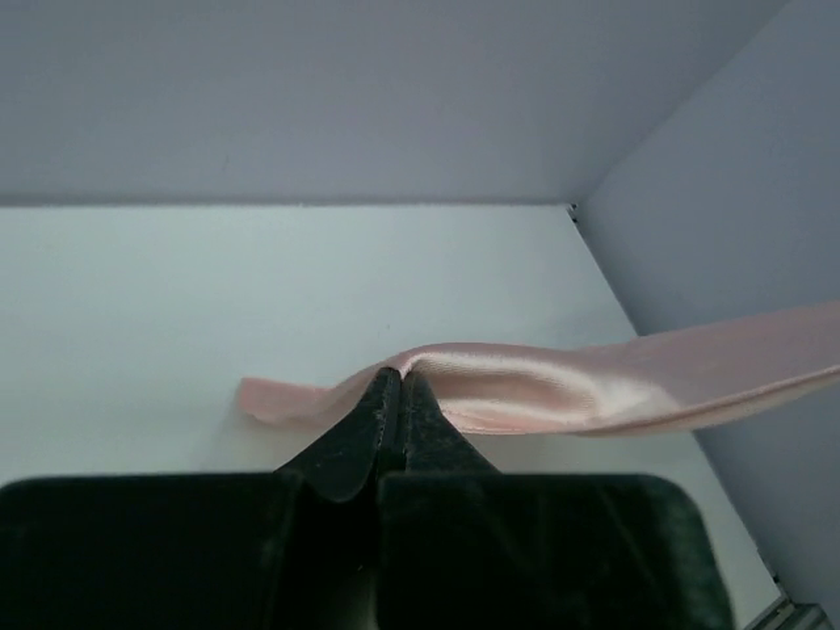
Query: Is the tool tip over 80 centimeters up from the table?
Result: No
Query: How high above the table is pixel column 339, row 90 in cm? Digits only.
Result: 18.3
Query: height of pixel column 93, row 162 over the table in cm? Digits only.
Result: 6.2
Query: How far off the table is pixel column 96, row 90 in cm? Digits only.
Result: 15.1
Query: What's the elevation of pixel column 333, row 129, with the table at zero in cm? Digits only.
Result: 12.9
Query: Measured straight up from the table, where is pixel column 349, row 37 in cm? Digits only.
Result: 24.4
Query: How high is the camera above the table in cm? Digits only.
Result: 52.6
